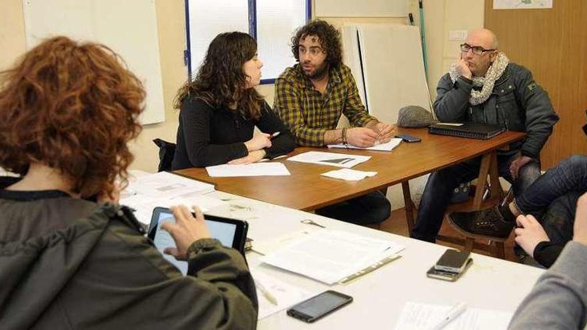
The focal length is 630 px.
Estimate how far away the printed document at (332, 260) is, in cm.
160.3
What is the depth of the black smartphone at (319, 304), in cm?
133.4
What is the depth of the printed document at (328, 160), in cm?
282.0
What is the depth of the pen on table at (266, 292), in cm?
139.8
